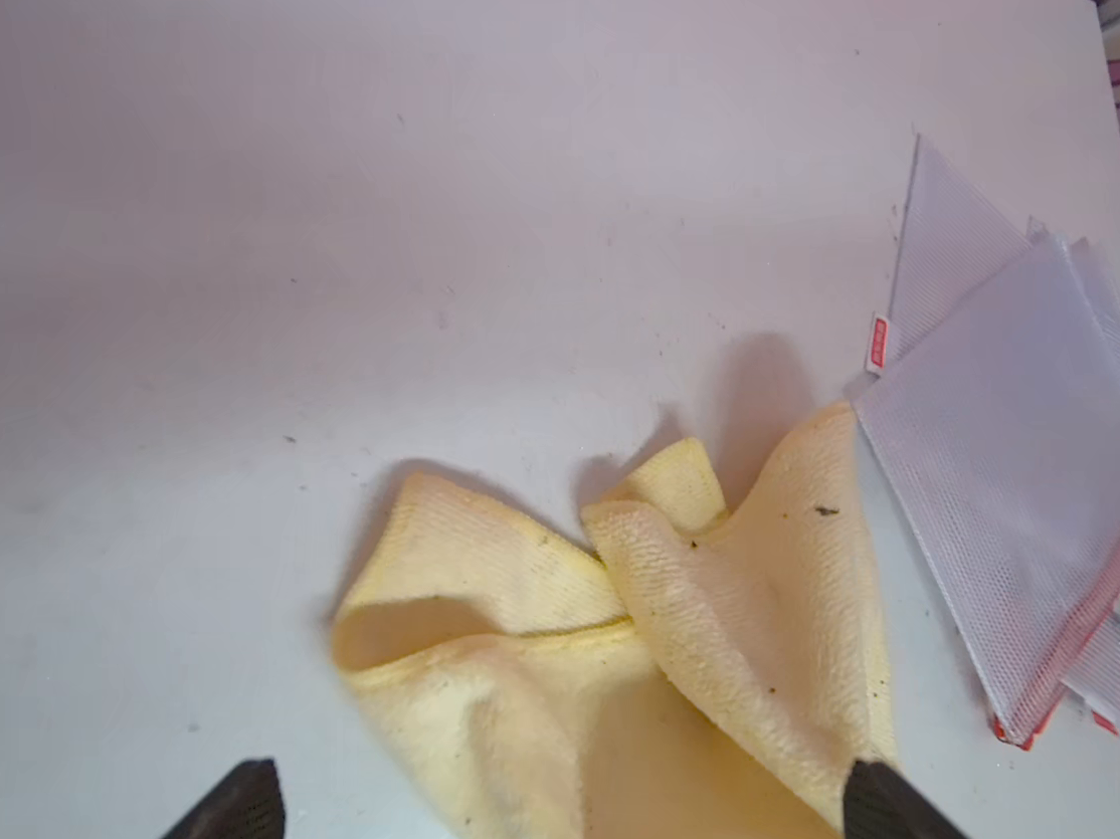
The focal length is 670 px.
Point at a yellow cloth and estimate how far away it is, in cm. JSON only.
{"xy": [628, 713], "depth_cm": 22.9}
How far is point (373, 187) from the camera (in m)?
0.21
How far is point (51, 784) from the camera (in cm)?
15.6
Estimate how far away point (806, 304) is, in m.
0.31
